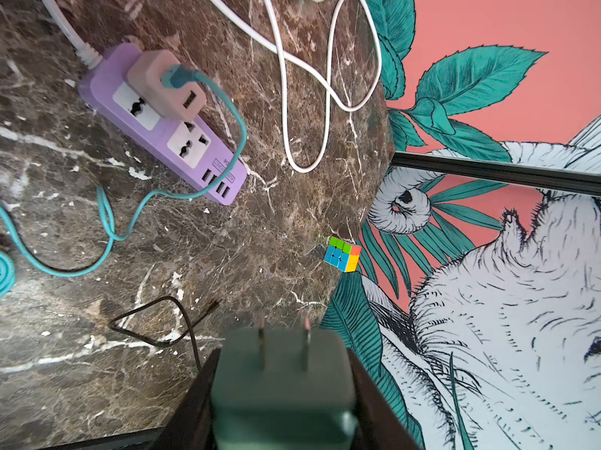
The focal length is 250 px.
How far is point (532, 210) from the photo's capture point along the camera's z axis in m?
0.644

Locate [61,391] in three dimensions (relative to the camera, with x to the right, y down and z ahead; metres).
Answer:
(-0.220, 0.143, 0.219)

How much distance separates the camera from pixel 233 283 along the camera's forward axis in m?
0.364

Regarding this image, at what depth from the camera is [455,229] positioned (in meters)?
0.697

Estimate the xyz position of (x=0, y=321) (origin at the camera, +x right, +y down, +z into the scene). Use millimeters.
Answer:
(-225, 68, 174)

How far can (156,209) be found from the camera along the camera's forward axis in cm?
24.6

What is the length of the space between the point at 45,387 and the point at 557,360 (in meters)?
0.782

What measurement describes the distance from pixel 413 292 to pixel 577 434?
1.050ft

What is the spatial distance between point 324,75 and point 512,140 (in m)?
0.500

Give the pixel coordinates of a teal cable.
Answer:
(107,218)

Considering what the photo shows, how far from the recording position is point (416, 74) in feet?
1.894

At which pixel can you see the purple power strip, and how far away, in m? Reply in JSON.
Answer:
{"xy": [100, 85], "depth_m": 0.164}

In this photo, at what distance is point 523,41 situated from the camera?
0.448 m

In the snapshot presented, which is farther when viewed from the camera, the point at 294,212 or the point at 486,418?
the point at 486,418

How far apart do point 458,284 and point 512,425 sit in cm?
25.5

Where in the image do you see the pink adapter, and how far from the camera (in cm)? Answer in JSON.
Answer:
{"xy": [162, 85], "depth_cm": 15.3}

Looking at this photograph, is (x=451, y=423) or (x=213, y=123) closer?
(x=213, y=123)

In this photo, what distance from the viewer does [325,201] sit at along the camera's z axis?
516 mm

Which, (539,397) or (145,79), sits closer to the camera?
(145,79)

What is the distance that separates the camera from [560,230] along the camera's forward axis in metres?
0.607
